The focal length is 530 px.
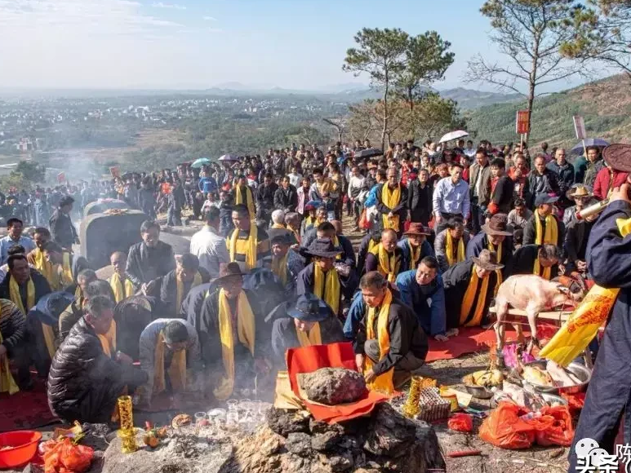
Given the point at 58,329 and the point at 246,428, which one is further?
the point at 58,329

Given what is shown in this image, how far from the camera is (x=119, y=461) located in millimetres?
3815

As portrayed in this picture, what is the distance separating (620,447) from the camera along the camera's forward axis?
239 centimetres

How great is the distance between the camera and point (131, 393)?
205 inches

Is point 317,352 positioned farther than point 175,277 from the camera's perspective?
No

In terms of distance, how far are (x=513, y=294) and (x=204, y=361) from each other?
133 inches

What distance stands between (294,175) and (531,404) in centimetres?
1188

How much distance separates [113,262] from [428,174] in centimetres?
625

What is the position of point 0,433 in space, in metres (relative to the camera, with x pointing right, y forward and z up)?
(-2.83, 4.78, -1.77)

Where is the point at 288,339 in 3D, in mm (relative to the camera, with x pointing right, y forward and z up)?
(-276, 5451, -1058)

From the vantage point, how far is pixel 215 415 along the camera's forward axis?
4.71 meters

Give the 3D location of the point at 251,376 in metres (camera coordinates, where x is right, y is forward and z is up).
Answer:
(-0.69, 5.69, -1.50)

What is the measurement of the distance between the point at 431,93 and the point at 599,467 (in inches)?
927

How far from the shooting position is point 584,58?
1461cm

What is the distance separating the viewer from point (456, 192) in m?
8.93

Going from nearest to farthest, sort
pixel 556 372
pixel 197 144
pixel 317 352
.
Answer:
pixel 317 352, pixel 556 372, pixel 197 144

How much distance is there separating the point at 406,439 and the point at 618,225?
134cm

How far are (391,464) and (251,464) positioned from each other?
650mm

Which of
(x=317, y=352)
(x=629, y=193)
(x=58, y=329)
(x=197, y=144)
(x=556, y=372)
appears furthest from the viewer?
(x=197, y=144)

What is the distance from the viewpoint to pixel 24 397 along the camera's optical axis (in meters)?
5.66

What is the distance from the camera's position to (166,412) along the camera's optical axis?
17.2 ft

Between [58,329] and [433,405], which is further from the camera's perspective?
[58,329]

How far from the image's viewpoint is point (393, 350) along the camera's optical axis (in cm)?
508
